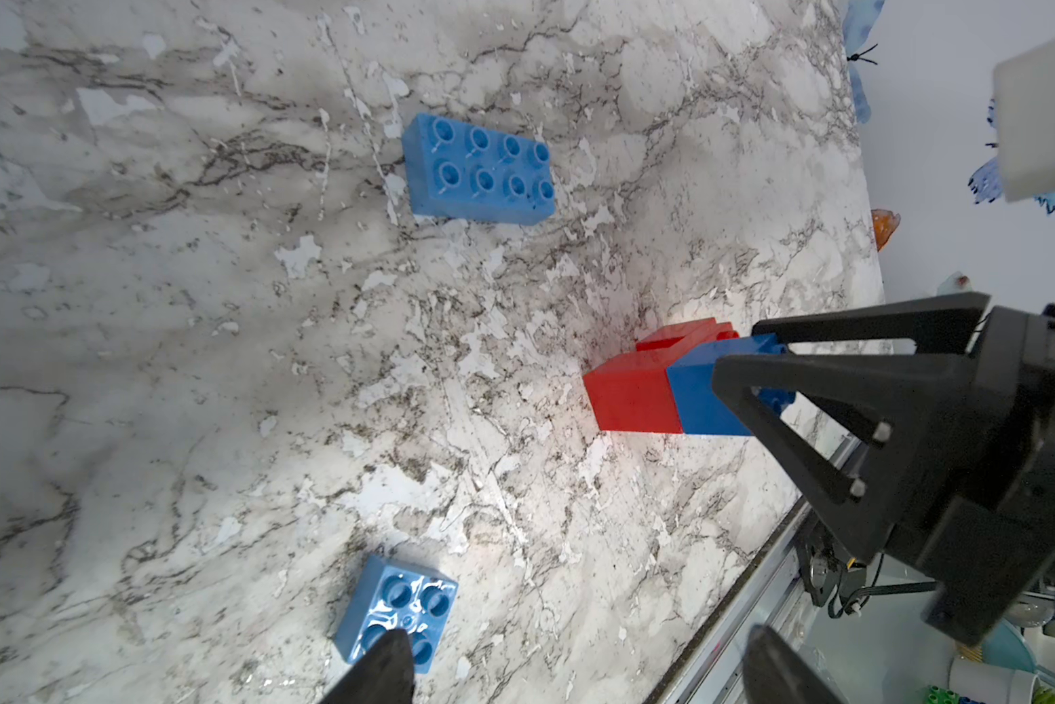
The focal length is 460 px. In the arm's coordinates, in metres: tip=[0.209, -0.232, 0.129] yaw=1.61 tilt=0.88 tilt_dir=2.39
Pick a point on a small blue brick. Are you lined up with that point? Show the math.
Small blue brick: at (401, 607)
Going straight down, the gripper lands at: (381, 545)
Error right in the image: about -0.001 m
Error up in the image: about -0.017 m
Image right, in the arm's axes = (cos(yaw), sin(yaw)) = (cos(1.61), sin(1.61)) = (-0.039, 0.999)
Image up, in the arm's axes = (-sin(yaw), cos(yaw)) = (-0.999, -0.039)
Move = error right * image right + error up * image up = -0.001 * (-0.039, 0.999) + (-0.017) * (-0.999, -0.039) = (0.017, 0.000) m
New position = tip + move = (0.209, -0.232) + (0.017, 0.000) = (0.226, -0.232) m
Length of the move = sqrt(0.017^2 + 0.000^2) = 0.017 m
Lined up (within 0.02 m)? 0.017 < 0.02, so yes
